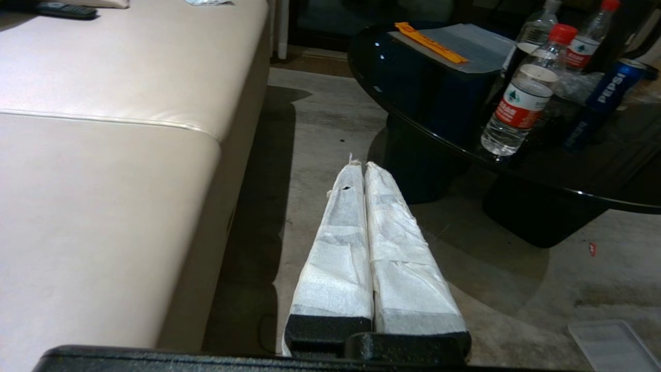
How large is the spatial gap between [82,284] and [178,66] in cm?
48.8

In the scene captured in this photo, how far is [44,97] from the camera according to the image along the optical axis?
0.525 meters

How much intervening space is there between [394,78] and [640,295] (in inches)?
38.14

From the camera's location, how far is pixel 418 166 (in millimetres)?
979

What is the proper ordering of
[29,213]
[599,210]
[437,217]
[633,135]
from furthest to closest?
1. [437,217]
2. [599,210]
3. [633,135]
4. [29,213]

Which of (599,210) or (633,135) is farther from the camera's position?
(599,210)

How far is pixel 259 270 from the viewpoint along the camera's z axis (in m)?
0.850

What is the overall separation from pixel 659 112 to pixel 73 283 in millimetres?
1212

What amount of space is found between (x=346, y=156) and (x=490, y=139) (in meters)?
0.709

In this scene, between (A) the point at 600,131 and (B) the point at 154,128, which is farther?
(A) the point at 600,131

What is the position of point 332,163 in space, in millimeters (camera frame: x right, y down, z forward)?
(8, -106, 1211)

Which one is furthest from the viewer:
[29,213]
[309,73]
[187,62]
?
[309,73]

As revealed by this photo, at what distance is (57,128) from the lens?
473mm

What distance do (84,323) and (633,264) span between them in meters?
1.422

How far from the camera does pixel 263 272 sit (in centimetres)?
84.9

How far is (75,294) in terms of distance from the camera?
305mm

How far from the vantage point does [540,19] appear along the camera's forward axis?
77.6 centimetres

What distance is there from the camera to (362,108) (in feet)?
5.056

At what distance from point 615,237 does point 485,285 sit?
61.8cm

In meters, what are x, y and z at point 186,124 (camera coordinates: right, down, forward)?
(-0.229, -0.109, 0.532)

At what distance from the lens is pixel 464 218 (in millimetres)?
1102

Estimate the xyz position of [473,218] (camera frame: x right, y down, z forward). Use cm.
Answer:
(47.5, 8.6, 110.8)

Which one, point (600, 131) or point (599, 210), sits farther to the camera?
point (599, 210)
